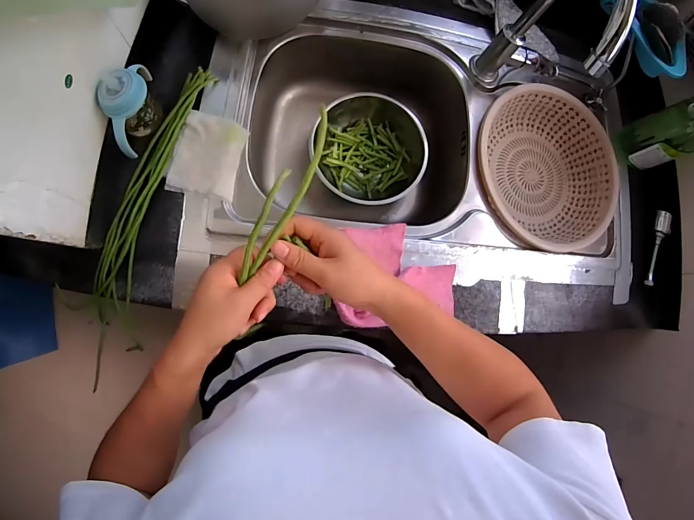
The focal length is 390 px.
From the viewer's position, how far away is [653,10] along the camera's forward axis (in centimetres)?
37.4

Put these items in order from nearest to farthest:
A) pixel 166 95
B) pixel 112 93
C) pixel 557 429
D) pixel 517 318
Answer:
pixel 557 429
pixel 112 93
pixel 166 95
pixel 517 318

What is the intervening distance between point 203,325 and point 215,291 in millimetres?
33

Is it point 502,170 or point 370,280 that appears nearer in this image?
point 370,280

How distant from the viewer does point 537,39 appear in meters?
0.589

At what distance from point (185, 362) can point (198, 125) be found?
1.140 ft

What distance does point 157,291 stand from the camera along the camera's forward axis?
501mm

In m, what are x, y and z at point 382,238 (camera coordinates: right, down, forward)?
(0.049, -0.030, 0.541)

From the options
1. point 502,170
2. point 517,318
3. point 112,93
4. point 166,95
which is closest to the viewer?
point 112,93

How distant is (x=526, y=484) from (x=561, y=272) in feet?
1.550

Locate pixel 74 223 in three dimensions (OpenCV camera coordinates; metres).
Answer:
(-0.340, -0.039, 0.397)

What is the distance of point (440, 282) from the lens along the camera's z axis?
550 mm

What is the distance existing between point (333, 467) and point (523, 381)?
22.2cm

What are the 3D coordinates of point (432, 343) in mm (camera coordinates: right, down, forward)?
(83, 82, 366)

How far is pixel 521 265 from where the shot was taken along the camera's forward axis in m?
0.576

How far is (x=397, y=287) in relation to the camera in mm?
366

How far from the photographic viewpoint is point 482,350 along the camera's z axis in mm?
351

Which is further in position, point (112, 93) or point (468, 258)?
point (468, 258)

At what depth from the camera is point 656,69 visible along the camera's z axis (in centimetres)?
40.3

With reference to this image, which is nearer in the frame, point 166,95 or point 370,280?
point 370,280

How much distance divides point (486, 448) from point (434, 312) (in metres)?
0.153

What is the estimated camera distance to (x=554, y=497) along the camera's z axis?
0.189 meters

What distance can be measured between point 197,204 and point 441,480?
1.483 ft
